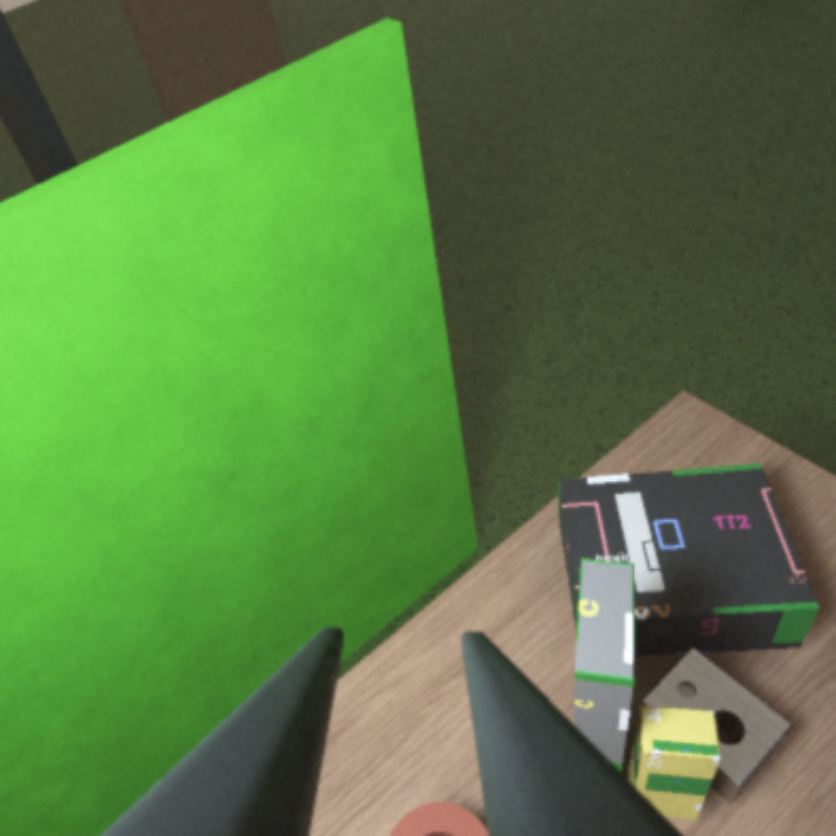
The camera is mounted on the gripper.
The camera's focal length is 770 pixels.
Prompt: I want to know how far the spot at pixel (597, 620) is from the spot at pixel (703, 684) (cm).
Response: 15.9

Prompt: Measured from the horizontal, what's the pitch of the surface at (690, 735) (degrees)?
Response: 0

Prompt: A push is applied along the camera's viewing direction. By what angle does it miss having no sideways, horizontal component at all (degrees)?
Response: 43

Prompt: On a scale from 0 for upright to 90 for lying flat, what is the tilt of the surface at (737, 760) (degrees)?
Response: 90

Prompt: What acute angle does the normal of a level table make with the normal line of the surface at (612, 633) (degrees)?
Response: 0

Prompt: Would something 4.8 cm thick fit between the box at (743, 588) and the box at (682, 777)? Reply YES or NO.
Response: YES

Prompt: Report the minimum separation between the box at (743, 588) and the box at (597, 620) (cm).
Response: 3.1

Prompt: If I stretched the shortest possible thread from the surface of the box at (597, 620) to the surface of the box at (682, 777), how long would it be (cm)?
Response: 0.7

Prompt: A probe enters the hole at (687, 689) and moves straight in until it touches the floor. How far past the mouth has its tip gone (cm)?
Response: 0.6

